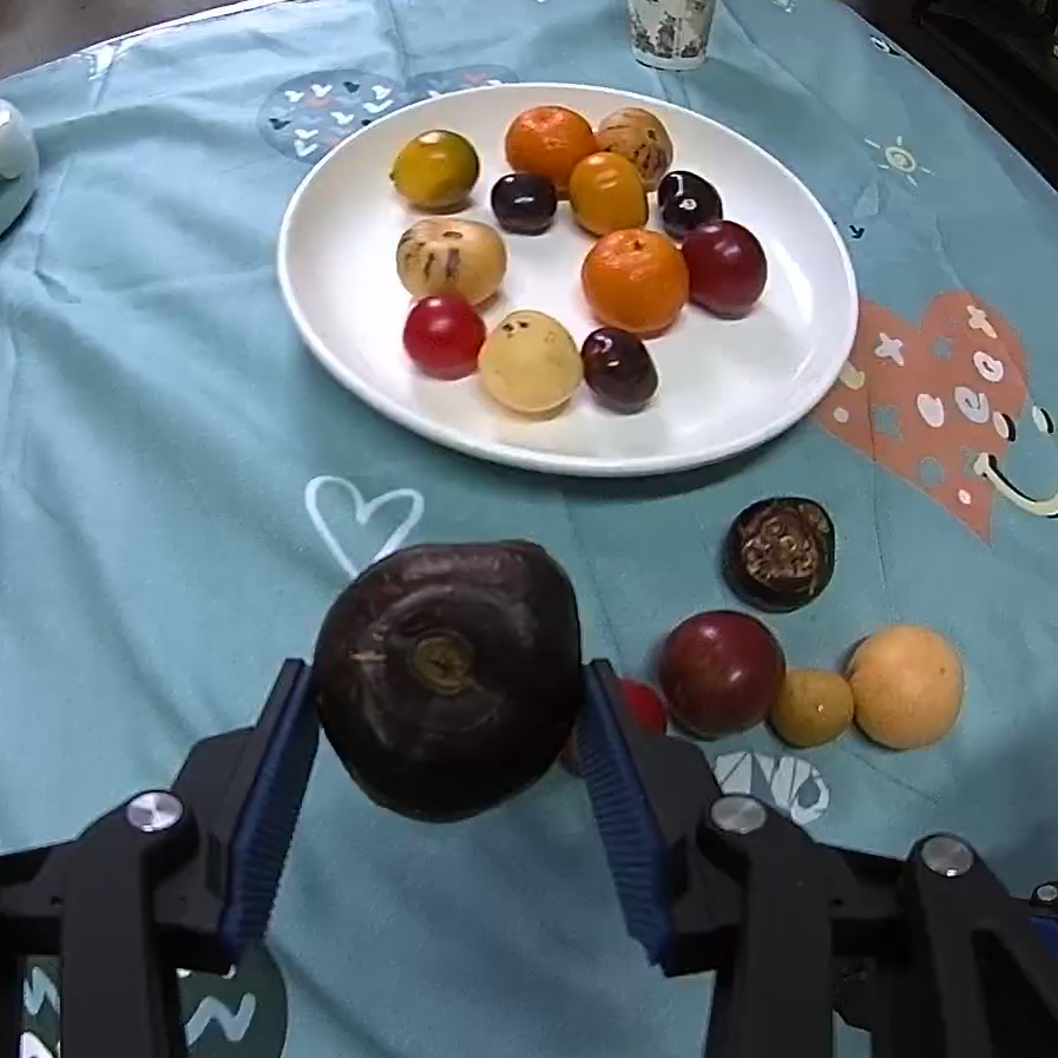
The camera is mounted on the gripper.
Hey, quick one: which is bigger in the real world, the small yellow fruit @ (813, 708) or the dark brown fruit @ (446, 659)? The dark brown fruit
For the white plate @ (735, 382) to end up at the blue patterned cloth @ (46, 505), does it shift right or left? Left
Which side is the dark brown fruit @ (446, 659) on compared to the white plate @ (735, 382) in the image, right or left? Left
To put the small yellow fruit @ (813, 708) at the blue patterned cloth @ (46, 505), which way in the frame must it move? Answer with up or down. Up
The white plate @ (735, 382) is the goal; which way does the dark brown fruit @ (446, 659) move relative to the camera: farther or closer? Farther
Taking the blue patterned cloth @ (46, 505) as the reference point, is the small yellow fruit @ (813, 708) to the right or to the left in the picture? Right
Which is it in the photo: is the white plate @ (735, 382) up or down from the dark brown fruit @ (446, 659)? Up
Versus the blue patterned cloth @ (46, 505), is the dark brown fruit @ (446, 659) closer or farther in camera depth? Closer
